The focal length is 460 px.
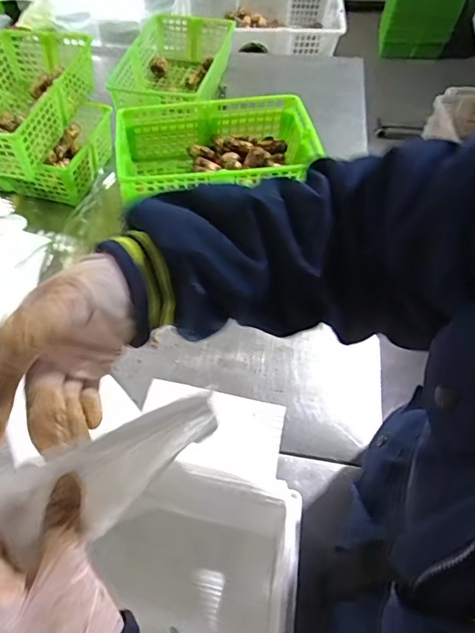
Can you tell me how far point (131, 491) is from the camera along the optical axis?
0.934 feet

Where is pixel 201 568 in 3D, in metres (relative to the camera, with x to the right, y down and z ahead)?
(-0.043, 0.284, 0.512)

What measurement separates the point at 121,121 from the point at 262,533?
72.8 centimetres

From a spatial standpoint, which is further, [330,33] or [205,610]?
[330,33]

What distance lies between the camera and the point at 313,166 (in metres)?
0.374

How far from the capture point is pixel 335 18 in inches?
49.18

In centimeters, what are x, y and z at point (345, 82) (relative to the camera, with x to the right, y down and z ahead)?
(23.8, -53.7, 111.6)

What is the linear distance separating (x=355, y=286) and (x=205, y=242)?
4.40 inches

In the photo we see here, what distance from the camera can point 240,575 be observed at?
0.512 meters

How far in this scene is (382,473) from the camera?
1.463 ft

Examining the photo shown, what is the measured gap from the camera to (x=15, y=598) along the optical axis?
0.757ft

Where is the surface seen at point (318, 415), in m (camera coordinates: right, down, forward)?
(0.110, 0.142, 0.679)

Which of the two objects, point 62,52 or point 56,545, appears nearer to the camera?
point 56,545

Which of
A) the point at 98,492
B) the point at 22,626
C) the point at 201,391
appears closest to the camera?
the point at 22,626

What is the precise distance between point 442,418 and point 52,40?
99.7cm

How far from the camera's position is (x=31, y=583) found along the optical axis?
0.246 metres

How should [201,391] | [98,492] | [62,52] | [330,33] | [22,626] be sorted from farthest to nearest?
[330,33], [62,52], [201,391], [98,492], [22,626]

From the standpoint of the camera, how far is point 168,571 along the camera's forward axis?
0.504 metres

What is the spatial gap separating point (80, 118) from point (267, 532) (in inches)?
33.06

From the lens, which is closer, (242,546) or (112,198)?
(242,546)

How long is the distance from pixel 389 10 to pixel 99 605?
2235 millimetres

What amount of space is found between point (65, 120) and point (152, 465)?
79.2 cm

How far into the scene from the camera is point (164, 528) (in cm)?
52.4
